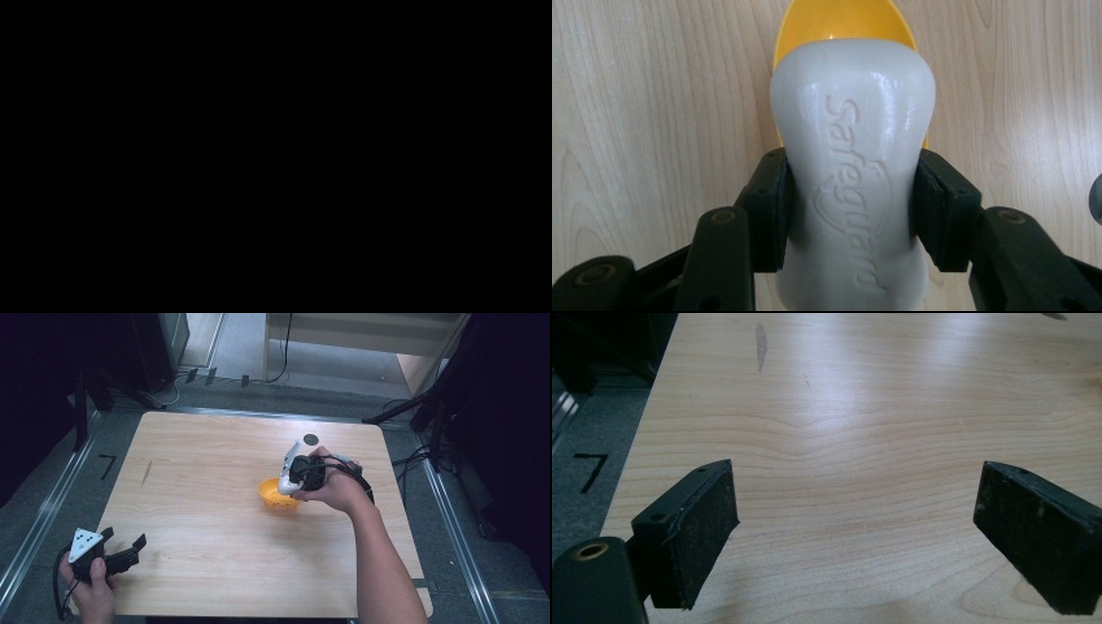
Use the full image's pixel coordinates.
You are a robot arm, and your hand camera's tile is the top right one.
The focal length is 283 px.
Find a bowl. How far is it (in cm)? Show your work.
Pixel: (844, 22)
Endpoints: (777, 36), (903, 18)
Span in pixels = √((903 − 777)² + (36 − 18)²) = 127 px
Actual span ≈ 8.6 cm
Depth = focal length × actual span ÷ span in pixels = 283 × 8.6 ÷ 127 = 19.2 cm
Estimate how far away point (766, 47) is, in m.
0.18
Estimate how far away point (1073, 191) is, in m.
0.22
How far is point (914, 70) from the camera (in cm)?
7.4
